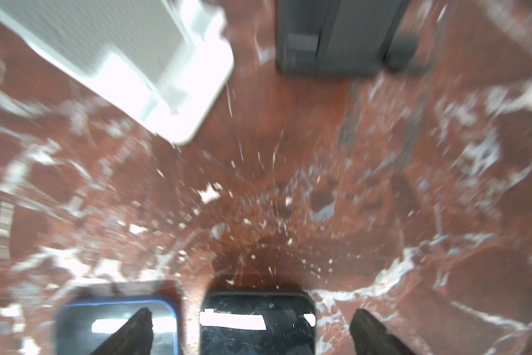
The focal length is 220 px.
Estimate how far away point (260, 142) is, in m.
0.14
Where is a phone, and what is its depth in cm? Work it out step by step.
Location: (256, 327)
Edges: (200, 338), (315, 338)
Apparent size = 315 − 200 = 115 px
Real size ≈ 7.1 cm
Distance from the camera = focal length × real size / apparent size = 220 × 7.1 / 115 = 13.6 cm
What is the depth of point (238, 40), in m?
0.14
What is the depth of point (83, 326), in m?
0.13
